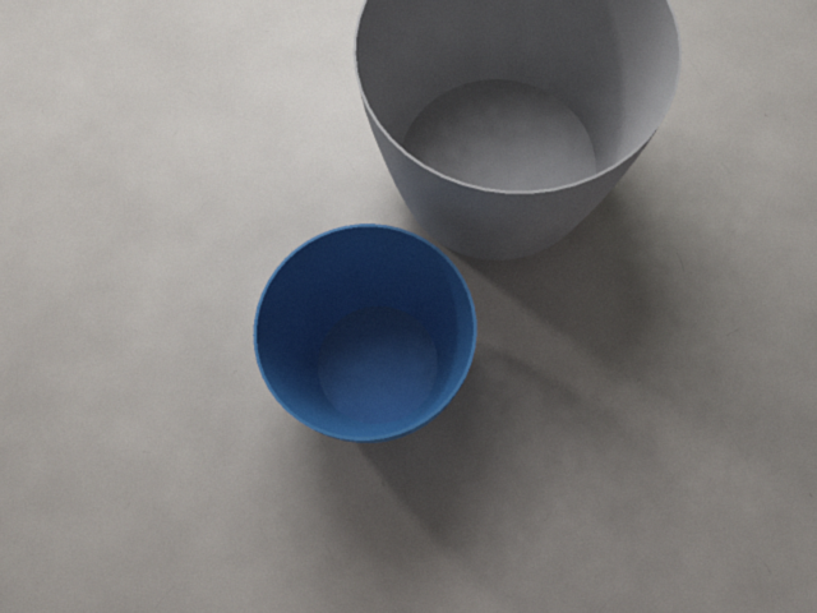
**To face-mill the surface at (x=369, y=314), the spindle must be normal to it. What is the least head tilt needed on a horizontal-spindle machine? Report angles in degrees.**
89

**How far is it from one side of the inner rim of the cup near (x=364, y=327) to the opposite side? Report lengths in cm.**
8.9

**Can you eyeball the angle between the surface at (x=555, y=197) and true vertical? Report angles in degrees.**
2

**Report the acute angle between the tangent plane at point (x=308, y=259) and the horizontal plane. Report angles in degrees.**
86

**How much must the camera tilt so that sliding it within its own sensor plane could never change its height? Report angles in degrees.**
17

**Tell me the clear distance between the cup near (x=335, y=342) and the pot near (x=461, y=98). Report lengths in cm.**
1.5

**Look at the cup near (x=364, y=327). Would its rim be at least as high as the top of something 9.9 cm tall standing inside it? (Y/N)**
N.

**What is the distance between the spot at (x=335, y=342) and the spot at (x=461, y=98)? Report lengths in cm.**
15.2

